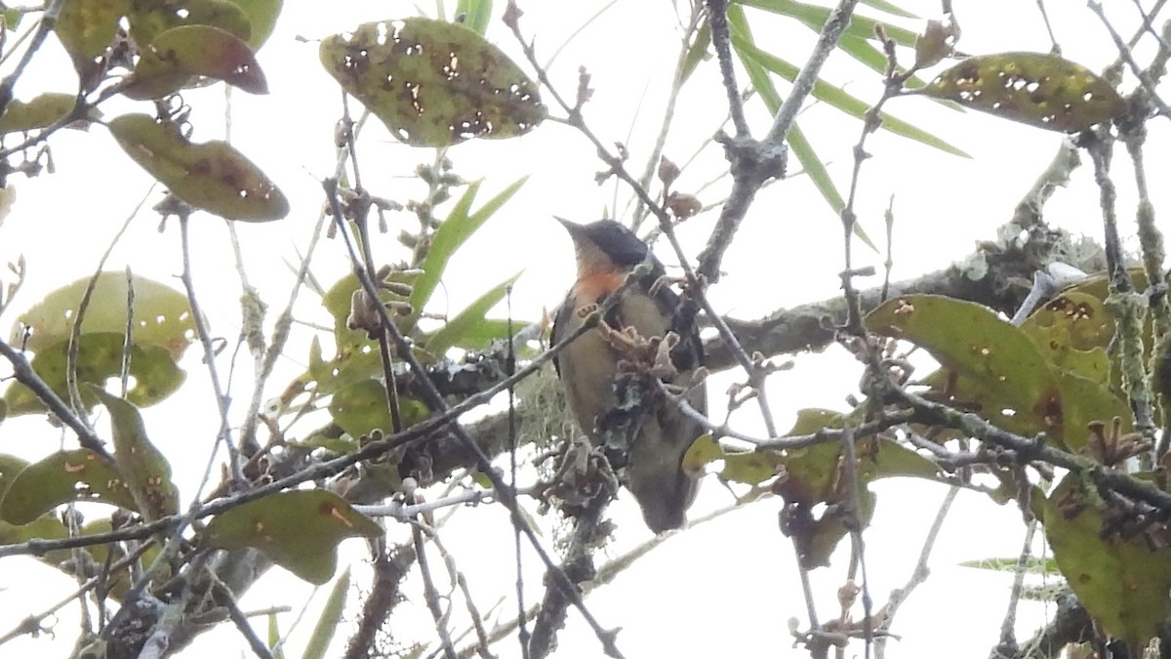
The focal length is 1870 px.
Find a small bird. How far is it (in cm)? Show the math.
Pixel: (602, 368)
Edge pixels: (592, 223), (672, 528)
Apparent span = sqrt((672 - 592)**2 + (528 - 223)**2) = 315 px
Physical span ~ 12.4 cm
Depth = focal length * physical span / apparent span = 1870 * 12.4 / 315 = 73.6 cm
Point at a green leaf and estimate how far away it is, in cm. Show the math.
Pixel: (842, 99)
Edge pixels: (732, 42), (968, 157)
Apparent span = sqrt((968 - 732)**2 + (157 - 42)**2) = 263 px
Physical span ~ 8.7 cm
Depth = focal length * physical span / apparent span = 1870 * 8.7 / 263 = 61.9 cm
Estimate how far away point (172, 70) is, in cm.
42.7
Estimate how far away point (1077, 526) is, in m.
0.41
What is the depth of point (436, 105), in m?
0.46
